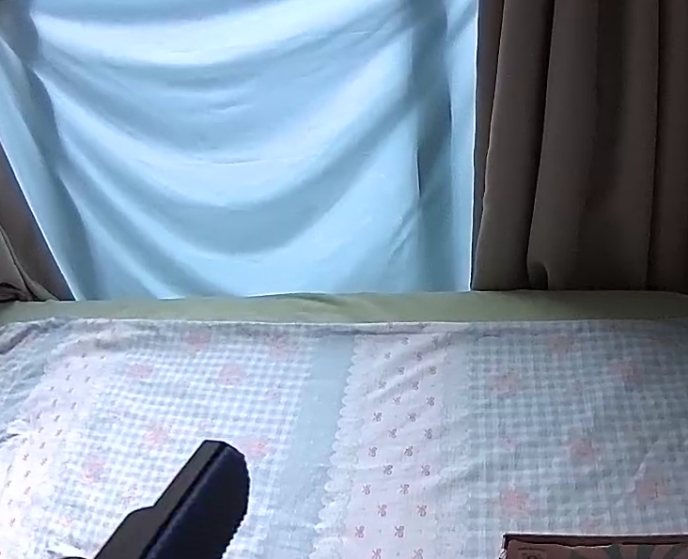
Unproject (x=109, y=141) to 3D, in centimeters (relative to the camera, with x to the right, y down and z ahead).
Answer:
(-55.6, -30.8, 123.5)

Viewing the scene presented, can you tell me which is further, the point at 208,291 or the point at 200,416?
the point at 208,291

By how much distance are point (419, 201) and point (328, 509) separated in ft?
2.244

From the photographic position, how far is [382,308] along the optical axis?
3.236 ft

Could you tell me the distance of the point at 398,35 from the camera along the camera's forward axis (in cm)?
99.5

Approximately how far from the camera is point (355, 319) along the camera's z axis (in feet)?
3.165

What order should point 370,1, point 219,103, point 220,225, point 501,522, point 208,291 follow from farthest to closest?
point 208,291 → point 220,225 → point 219,103 → point 370,1 → point 501,522

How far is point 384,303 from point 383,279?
0.930 feet

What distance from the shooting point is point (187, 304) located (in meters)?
1.094

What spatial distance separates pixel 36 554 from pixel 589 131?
103.9 centimetres

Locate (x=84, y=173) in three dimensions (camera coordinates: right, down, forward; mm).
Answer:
(-646, -249, 1294)

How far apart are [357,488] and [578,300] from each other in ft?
1.637

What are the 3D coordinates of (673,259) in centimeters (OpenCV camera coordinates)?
(58.7, -3.7, 91.8)

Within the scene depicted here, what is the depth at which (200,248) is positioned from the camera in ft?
4.371

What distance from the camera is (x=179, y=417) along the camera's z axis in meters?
0.857

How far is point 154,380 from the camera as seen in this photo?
931 mm

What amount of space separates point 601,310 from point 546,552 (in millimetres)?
507

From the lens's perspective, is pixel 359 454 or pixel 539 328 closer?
pixel 359 454

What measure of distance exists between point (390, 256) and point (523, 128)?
1.580 feet

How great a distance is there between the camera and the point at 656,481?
1.945 ft

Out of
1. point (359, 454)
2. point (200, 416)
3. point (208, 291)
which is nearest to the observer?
point (359, 454)

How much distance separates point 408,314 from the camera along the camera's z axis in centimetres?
95.3

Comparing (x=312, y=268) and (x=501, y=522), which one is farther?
(x=312, y=268)
